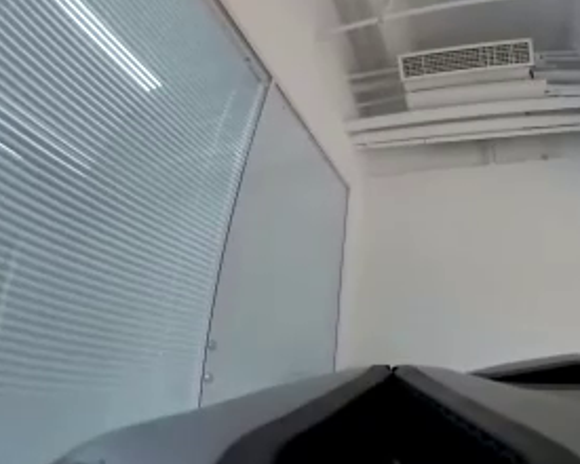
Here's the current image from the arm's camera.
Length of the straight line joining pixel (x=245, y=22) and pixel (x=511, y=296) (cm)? 228 centimeters
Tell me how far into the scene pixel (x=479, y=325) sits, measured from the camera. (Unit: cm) 185 centimeters
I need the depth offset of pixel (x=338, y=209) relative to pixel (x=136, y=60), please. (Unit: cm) 136 centimeters
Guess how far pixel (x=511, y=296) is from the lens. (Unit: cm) 181 centimeters
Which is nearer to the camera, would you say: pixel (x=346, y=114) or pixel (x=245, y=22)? pixel (x=245, y=22)
